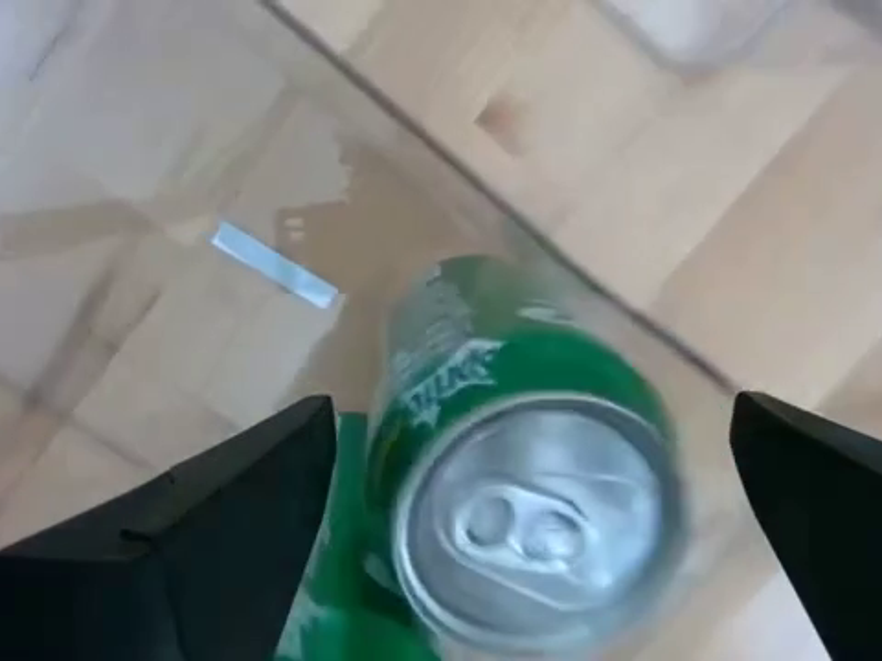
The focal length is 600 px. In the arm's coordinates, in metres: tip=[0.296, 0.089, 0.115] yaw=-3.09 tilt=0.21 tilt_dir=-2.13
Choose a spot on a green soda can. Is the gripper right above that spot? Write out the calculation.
Green soda can: at (528, 538)
Going straight down, the gripper lands at: (541, 433)
Error right in the picture ≈ -0.003 m
Error up in the picture ≈ -0.019 m
Picture right, in the arm's axes = (cos(yaw), sin(yaw)) = (cos(-3.09), sin(-3.09)) = (-0.999, -0.052)
Picture up, in the arm's axes = (-sin(yaw), cos(yaw)) = (0.052, -0.999)
Move = error right × picture right + error up × picture up = -0.003 × (-0.999, -0.052) + (-0.019) × (0.052, -0.999) = (0.002, 0.019) m
Target = tip + move = (0.296, 0.089) + (0.002, 0.019) = (0.298, 0.108) m
Distance to move = √(0.002² + 0.019²) = 0.019 m
Lined up (within 0.02 m)? 0.019 < 0.02, so yes
